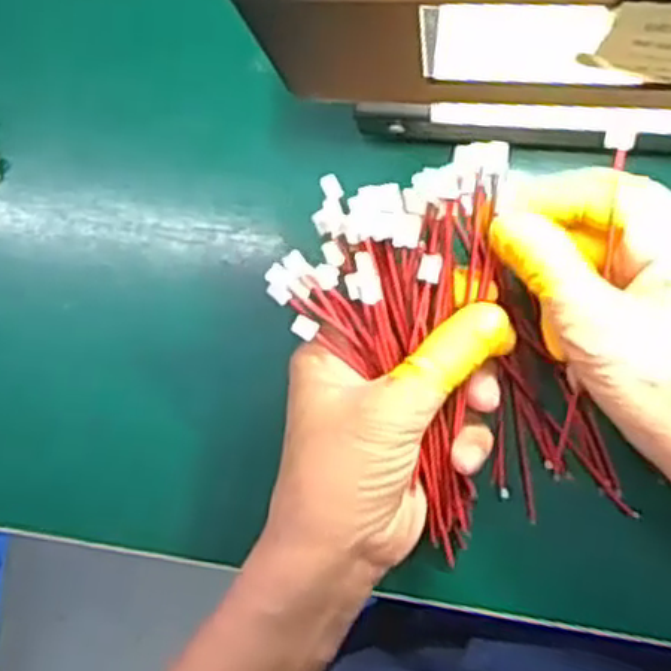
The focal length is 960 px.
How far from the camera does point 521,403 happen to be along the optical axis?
40.4 centimetres

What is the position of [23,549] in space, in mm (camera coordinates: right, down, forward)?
(-419, 287, 1255)

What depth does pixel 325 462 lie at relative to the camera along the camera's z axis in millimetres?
338

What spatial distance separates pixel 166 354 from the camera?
0.422 metres

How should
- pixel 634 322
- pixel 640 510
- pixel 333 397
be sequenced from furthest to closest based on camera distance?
pixel 640 510
pixel 333 397
pixel 634 322

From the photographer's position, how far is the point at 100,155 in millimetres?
425

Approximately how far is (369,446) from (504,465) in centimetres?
9.1

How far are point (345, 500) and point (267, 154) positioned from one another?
0.532ft

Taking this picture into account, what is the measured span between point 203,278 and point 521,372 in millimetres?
141

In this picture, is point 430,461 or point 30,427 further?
point 30,427

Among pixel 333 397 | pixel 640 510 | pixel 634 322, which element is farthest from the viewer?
pixel 640 510

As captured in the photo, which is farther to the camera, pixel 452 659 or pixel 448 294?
pixel 452 659

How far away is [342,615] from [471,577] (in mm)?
70

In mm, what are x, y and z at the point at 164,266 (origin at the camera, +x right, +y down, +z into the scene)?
(-77, -31, 425)

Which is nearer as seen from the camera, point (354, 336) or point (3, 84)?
point (354, 336)

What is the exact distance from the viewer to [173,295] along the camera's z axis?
0.423 metres

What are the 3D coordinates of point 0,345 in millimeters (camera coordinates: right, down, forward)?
(-157, 4, 438)

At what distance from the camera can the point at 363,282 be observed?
13.52 inches

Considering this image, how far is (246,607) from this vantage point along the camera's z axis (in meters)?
0.353

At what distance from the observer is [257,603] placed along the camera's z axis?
34.9 centimetres

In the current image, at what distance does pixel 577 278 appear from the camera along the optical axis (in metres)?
0.320

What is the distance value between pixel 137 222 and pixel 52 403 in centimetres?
9.3

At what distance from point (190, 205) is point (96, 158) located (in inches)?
1.92
